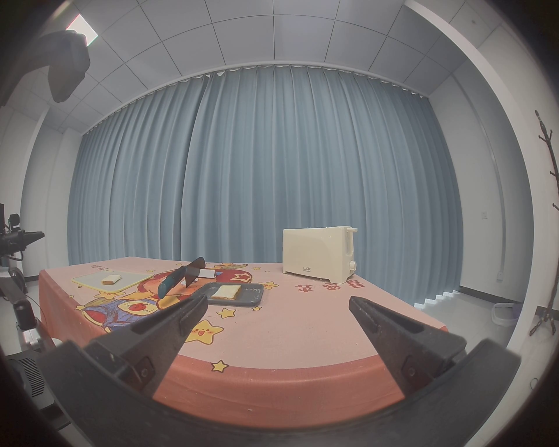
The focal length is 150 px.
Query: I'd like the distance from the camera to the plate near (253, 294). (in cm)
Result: 34.0 centimeters
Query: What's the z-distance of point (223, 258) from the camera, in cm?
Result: 123.5 centimeters
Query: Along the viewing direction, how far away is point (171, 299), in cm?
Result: 28.1 centimeters
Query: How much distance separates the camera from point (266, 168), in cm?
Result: 125.0 centimeters
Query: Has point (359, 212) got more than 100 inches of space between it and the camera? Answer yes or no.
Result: No
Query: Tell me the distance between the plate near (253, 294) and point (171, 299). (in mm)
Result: 195 millimeters
